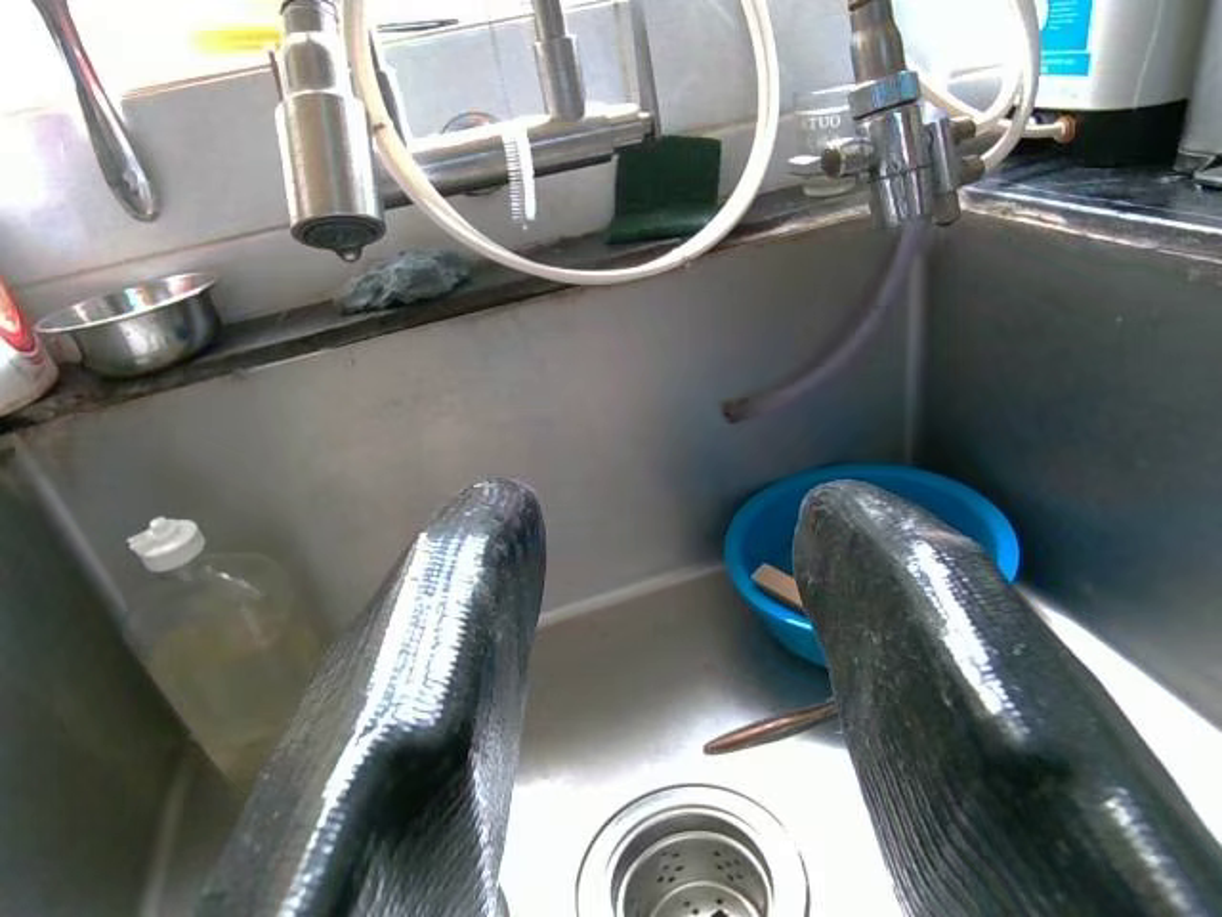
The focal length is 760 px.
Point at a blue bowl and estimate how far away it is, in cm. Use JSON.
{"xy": [760, 530], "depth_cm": 49.8}
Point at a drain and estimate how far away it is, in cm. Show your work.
Position in the image: (684, 851)
Opposite edges: (589, 851), (797, 851)
Apparent size = 797 − 589 = 208 px
Real size ≈ 10.2 cm
Depth = focal length × real size / apparent size = 760 × 10.2 / 208 = 37.3 cm
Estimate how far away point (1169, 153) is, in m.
0.400
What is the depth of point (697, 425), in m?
0.485
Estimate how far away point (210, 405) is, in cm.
39.4
